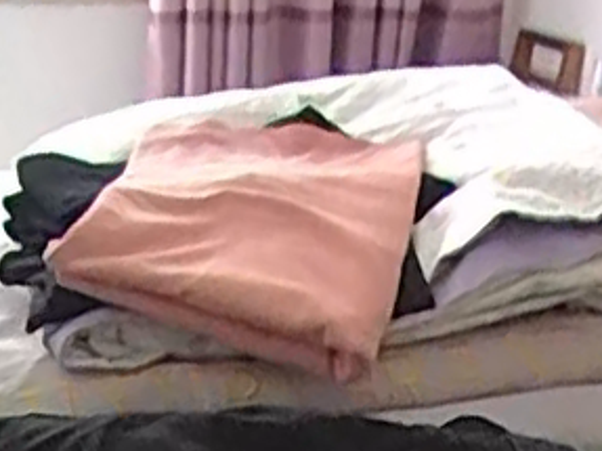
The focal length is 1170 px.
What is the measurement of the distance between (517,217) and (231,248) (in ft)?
0.713

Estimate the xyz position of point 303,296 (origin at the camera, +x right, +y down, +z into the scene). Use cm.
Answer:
(0.1, 4.9, 80.2)

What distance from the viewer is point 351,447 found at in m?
0.678

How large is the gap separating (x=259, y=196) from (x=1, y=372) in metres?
0.249

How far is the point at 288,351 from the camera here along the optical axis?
0.864m

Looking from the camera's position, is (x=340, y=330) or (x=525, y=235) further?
(x=525, y=235)

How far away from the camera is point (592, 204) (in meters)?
0.886

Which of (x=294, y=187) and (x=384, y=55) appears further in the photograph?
(x=384, y=55)

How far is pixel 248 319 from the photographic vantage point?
83.5 centimetres

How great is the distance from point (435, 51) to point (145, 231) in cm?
194.2

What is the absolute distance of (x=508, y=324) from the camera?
90.4 centimetres

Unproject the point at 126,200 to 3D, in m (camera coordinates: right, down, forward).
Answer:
(-0.130, -0.019, 0.865)

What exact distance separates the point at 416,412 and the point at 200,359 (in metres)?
0.168

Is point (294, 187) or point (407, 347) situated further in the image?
point (294, 187)

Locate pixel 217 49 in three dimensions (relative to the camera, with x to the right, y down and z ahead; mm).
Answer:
(-178, -373, 2465)

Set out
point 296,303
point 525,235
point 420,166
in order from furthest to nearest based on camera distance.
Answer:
1. point 420,166
2. point 525,235
3. point 296,303

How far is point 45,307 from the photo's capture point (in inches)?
32.89

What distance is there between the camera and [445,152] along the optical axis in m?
1.052

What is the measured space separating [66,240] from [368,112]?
48.0 centimetres

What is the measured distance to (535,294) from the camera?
0.893 m

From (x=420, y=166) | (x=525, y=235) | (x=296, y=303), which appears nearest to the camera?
(x=296, y=303)

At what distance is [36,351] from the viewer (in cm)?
83.9

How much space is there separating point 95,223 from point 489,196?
0.312 m
